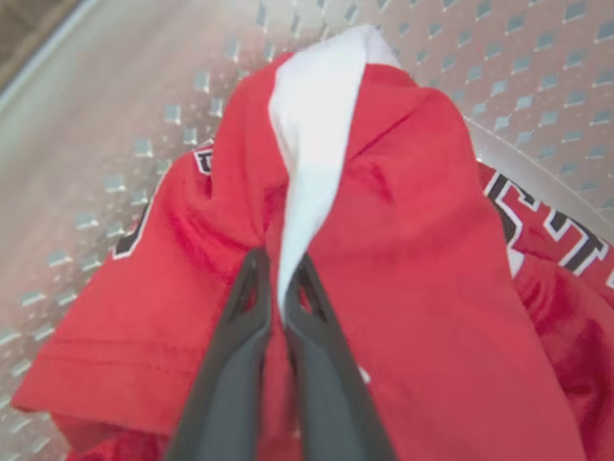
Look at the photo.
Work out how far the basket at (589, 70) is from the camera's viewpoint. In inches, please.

~5.5 in

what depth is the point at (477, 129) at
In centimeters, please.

~18.5 cm

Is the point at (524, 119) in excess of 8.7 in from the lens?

no

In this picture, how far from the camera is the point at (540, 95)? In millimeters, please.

~158 mm

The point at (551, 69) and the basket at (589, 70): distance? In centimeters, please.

~1.2 cm

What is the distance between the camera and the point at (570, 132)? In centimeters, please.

~16.3 cm

